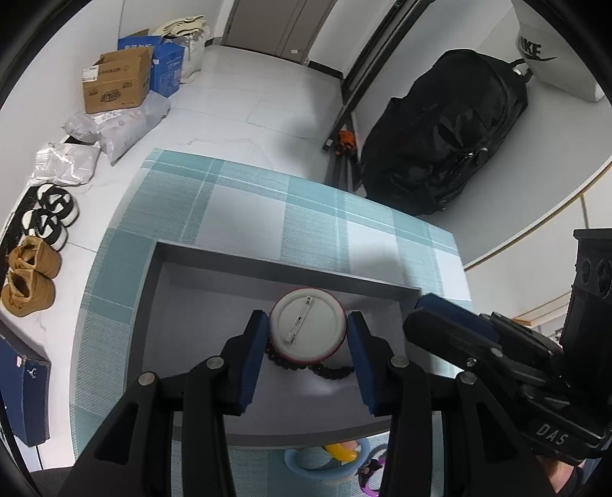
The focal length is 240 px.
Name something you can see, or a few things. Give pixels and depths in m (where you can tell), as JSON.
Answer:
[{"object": "checked cloth", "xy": [245, 207], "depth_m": 0.212}, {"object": "round badge", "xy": [306, 325], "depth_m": 0.118}, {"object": "grey tray", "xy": [236, 280], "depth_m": 0.146}, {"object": "dark bead string", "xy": [325, 370]}, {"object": "light blue ring", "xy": [325, 468]}]

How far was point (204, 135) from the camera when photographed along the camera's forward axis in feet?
2.63

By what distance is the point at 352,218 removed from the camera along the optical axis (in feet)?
0.85

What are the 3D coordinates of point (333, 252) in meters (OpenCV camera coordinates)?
(0.027, -0.008, 0.229)

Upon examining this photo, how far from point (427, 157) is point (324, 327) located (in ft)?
1.30

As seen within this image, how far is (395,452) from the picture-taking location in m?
0.04

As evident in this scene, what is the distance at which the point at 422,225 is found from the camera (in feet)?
1.02

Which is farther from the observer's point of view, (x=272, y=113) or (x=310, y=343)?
(x=272, y=113)

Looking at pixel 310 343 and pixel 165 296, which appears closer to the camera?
pixel 310 343

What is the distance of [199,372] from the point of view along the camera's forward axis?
0.223 ft

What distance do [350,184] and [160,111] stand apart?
0.88 metres

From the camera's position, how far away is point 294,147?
96.4 cm

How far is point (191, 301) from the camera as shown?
15.4 cm

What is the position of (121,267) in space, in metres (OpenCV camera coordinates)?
(-0.141, 0.005, 0.140)

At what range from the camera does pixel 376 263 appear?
244 millimetres

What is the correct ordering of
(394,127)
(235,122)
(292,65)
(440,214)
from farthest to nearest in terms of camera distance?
(292,65) > (235,122) > (440,214) > (394,127)

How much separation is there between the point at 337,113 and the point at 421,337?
5.165 ft
